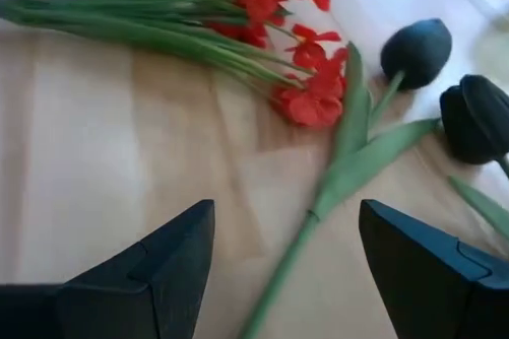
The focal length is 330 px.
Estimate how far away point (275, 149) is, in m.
0.163
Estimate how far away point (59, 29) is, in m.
0.175
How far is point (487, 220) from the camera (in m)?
0.151
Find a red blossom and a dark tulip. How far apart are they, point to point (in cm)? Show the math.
Red blossom: pixel (308, 51), depth ≈ 17.6 cm
Dark tulip: pixel (486, 124), depth ≈ 16.2 cm
Gap across the image ≈ 9.5 cm
Depth gap = 17.6 - 16.2 = 1.4 cm
Distance = √(gap across the image² + depth gap²) = √(9.5² + 1.4²) = 9.6 cm
